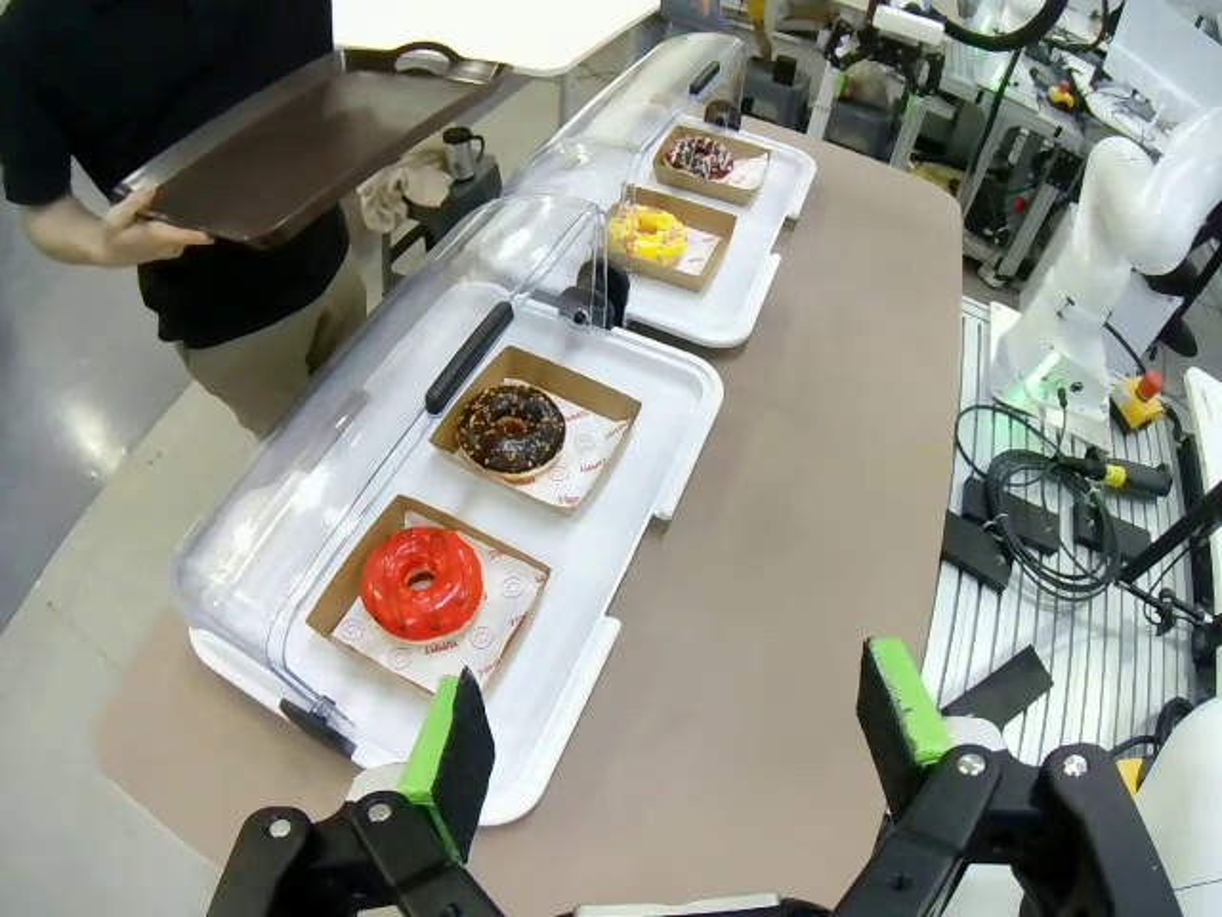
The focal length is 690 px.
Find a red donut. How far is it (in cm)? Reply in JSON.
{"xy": [422, 577], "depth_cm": 50.5}
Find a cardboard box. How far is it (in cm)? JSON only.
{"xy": [701, 218], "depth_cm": 80.0}
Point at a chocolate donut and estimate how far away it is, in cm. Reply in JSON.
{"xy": [510, 430], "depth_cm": 58.5}
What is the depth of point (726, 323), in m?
0.704
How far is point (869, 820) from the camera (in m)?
0.452
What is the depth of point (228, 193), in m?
0.537
